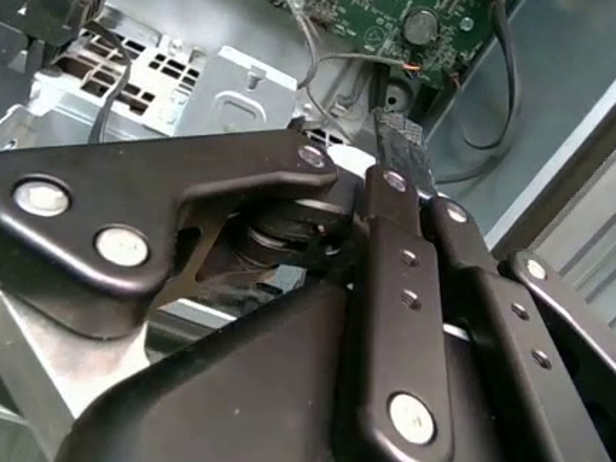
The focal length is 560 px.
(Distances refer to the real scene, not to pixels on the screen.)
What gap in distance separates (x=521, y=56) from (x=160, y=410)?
0.281 m

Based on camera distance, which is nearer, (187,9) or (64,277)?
(64,277)

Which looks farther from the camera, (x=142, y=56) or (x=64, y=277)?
(x=142, y=56)

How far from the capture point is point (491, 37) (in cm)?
32.5

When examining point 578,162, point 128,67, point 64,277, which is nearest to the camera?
point 64,277

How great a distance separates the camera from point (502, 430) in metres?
0.080

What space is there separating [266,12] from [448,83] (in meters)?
0.122

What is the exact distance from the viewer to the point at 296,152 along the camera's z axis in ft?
0.373

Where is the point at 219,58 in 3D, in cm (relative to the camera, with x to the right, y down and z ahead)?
(-4.1, -8.1, 26.1)

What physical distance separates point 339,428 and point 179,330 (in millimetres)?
215

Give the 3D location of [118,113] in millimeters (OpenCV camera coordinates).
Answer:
(-94, -59, 282)

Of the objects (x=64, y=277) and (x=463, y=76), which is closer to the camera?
(x=64, y=277)

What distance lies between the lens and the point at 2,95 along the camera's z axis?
0.908 ft

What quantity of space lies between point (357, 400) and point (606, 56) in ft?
0.690

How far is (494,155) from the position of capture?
26.3cm

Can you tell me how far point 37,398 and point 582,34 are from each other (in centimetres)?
25.3

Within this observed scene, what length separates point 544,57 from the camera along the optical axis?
263mm

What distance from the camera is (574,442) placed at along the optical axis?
73 millimetres

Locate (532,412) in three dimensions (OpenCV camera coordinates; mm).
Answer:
(30, 25, 76)

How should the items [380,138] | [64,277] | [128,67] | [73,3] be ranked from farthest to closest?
[128,67] > [73,3] > [380,138] > [64,277]

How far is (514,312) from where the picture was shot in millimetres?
97

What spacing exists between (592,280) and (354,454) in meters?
0.470

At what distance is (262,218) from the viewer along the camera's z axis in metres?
0.110
